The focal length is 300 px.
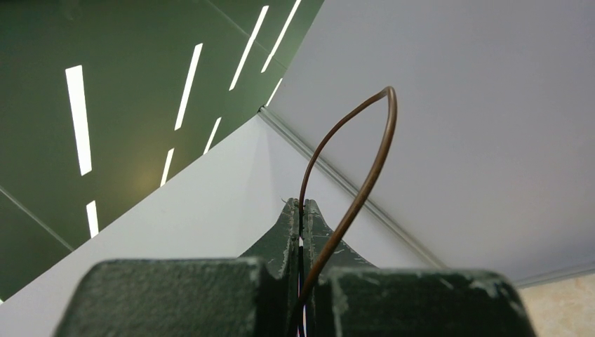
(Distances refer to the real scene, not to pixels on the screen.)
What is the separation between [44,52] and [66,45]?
0.105 meters

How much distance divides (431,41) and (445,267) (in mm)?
749

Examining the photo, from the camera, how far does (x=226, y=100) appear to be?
338.6cm

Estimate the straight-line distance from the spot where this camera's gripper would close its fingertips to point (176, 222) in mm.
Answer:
678

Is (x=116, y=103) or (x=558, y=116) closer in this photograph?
(x=558, y=116)

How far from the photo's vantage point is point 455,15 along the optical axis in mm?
643

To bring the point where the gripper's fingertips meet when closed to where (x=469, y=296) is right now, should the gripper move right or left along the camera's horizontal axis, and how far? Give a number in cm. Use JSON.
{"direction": "right", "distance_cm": 1.8}

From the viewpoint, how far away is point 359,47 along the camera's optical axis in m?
0.781

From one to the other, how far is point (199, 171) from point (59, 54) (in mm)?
1431

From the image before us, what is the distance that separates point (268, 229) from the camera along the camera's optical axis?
103mm

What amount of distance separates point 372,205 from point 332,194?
149 millimetres

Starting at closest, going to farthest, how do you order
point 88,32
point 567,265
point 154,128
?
point 567,265 → point 88,32 → point 154,128

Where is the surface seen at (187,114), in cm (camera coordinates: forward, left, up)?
(296.1, 112.4, 52.6)

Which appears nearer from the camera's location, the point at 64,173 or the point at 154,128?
the point at 64,173

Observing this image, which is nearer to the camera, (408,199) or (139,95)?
(408,199)

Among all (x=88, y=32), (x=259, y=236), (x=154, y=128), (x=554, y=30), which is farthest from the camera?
(x=154, y=128)

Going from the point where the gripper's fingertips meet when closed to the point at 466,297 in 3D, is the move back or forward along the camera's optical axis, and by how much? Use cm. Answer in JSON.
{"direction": "back", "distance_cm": 11.7}

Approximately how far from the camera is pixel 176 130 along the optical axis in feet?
9.795

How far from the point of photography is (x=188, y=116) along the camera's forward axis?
9.845 ft

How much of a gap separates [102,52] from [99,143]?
782mm

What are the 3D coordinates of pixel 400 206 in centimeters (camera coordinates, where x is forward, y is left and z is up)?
(99.5, -32.4, -12.3)

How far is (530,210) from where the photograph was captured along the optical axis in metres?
0.791

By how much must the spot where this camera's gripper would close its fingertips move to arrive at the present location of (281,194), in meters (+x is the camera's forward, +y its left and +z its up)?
(0.776, 0.063, -0.061)

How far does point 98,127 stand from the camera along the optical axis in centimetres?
218.2

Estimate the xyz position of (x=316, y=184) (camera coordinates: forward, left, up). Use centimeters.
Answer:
(100.2, -4.5, -5.2)

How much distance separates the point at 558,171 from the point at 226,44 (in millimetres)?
2646

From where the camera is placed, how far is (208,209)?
79.6 centimetres
